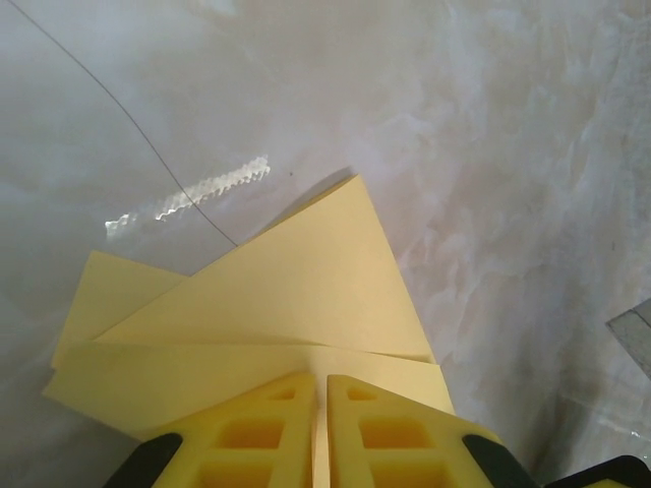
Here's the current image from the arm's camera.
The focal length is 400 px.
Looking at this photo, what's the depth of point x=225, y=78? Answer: 3.2 in
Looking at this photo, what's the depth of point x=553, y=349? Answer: 7.0 in
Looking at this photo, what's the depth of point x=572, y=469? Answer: 7.7 in
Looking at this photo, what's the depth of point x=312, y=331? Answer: 3.7 in
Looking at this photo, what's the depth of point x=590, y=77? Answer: 7.5 in
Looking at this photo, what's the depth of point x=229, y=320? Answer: 3.2 in
